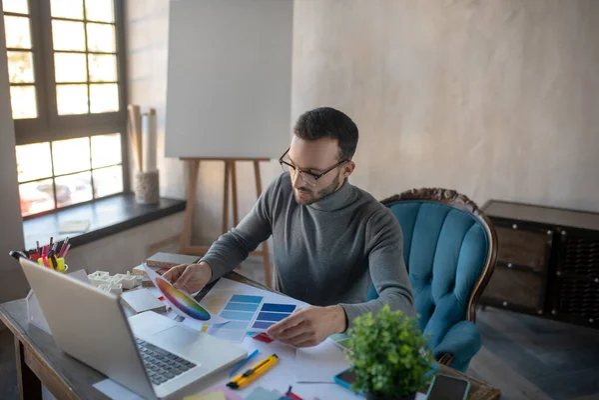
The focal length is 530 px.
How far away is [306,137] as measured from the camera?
59.9 inches

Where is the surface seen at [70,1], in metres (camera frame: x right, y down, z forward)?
(-1.38, -1.20, 3.23)

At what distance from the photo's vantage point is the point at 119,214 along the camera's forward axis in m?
3.32

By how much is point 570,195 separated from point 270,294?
2129mm

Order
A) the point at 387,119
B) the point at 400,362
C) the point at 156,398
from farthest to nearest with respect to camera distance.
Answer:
the point at 387,119 → the point at 156,398 → the point at 400,362

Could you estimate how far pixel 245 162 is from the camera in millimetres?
3729

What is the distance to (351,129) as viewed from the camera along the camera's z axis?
158 centimetres

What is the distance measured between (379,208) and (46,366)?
39.0 inches

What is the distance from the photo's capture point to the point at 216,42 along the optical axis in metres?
3.03

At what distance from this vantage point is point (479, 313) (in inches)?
124

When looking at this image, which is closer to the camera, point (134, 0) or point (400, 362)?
point (400, 362)

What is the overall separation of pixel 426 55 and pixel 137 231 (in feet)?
6.75

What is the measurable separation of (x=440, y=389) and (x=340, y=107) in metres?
2.53

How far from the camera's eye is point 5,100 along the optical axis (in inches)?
101

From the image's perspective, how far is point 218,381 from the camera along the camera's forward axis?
3.62 feet

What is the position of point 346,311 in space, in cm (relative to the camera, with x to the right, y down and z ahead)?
(12, 27, 131)

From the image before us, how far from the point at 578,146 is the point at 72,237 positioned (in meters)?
2.77

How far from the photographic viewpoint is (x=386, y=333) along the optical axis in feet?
2.85

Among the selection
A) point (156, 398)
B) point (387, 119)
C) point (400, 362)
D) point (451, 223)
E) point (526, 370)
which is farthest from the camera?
point (387, 119)

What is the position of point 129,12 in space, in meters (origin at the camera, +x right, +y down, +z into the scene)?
(-1.16, -1.27, 3.63)

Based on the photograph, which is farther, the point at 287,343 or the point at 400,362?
the point at 287,343

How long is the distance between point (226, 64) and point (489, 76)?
58.6 inches
